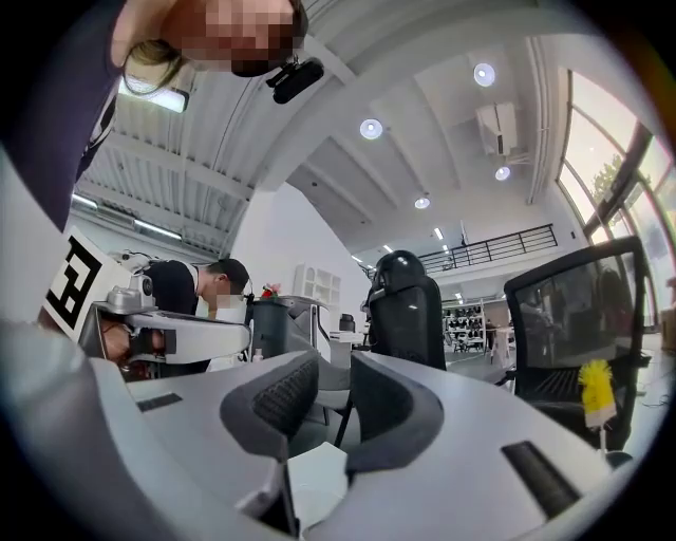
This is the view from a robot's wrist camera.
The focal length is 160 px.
Taking depth into account, what's the distance between the spot at (280, 321) and the spot at (280, 317) in centimetres? Roughly is fine. Return JSON.
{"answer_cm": 3}
Can you tell me whether the spot at (265, 319) or the spot at (338, 164) is closer to the camera? Return JSON.
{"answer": "spot at (265, 319)"}
Which of the spot at (280, 317) and the spot at (378, 145) is the camera farther from? Return JSON.
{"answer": "spot at (378, 145)"}
i need the depth for the spot at (458, 189)
Measure in centimetres. Roughly is fine. Return JSON.
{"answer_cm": 432}
How far off is the spot at (392, 142) from whoever took this picture in centimetres? Roughly is fine. Return JSON.
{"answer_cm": 348}
